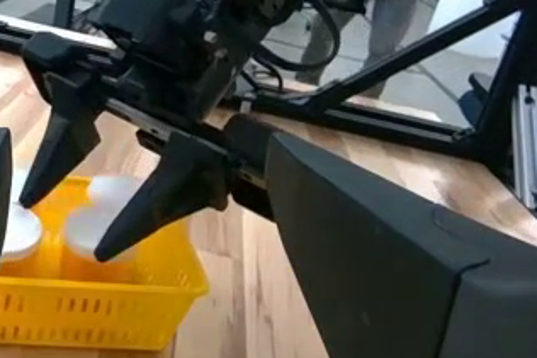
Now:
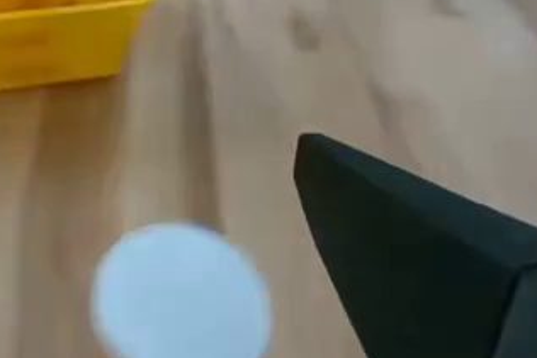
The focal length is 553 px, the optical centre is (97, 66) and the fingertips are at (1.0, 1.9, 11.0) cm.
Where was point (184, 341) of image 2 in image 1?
out of view
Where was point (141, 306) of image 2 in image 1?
out of view
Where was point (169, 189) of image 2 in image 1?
out of view
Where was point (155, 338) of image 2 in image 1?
out of view
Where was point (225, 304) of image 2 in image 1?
out of view
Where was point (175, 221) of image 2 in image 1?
out of view
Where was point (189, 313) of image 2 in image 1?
out of view
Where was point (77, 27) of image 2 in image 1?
[136, 304]
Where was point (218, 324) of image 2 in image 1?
out of view
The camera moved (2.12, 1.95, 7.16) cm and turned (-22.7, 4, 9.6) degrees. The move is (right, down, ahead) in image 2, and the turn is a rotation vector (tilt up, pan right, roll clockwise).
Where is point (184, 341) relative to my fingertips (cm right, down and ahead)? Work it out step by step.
Match in image 1: out of view, so can't triangulate
Depth ~ 13.9 cm
Right of the camera = (x - centre x) * depth / focal length = (184 - 97) * 13.9 / 553 = 2.2 cm
Down from the camera = (y - centre y) * depth / focal length = (341 - 66) * 13.9 / 553 = 6.9 cm
From the fingertips = (right, down, depth) - fingertips = (2.2, 6.9, 13.9) - (1.0, 1.9, 11.0) = (1.2, 5.0, 2.9) cm
Between the fingers? no
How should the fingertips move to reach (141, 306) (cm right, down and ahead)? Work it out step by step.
Match in image 1: out of view, so can't triangulate
Depth ~ 14.7 cm
Right of the camera = (x - centre x) * depth / focal length = (141 - 97) * 14.7 / 553 = 1.2 cm
Down from the camera = (y - centre y) * depth / focal length = (306 - 66) * 14.7 / 553 = 6.4 cm
From the fingertips = (right, down, depth) - fingertips = (1.2, 6.4, 14.7) - (1.0, 1.9, 11.0) = (0.2, 4.5, 3.7) cm
Between the fingers? no
